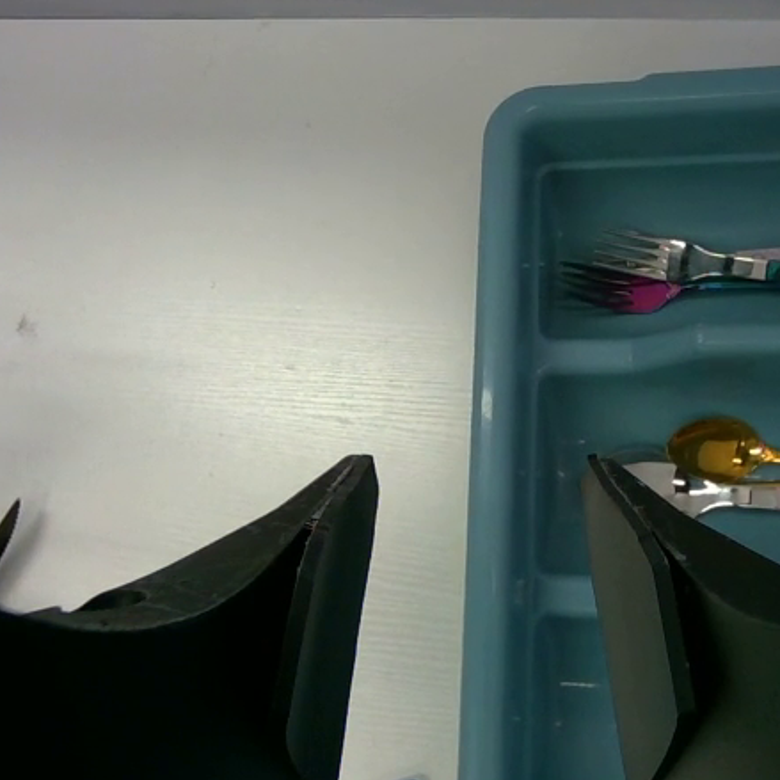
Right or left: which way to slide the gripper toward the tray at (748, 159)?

Going by the photo, right.

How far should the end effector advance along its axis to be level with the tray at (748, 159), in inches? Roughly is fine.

About 10 inches.

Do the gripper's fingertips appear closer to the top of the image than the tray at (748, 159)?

No.

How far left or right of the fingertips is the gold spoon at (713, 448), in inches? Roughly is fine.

5 inches right, roughly.

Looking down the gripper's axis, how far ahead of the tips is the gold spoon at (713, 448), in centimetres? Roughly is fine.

Around 13 centimetres to go.

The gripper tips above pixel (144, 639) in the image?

Yes.

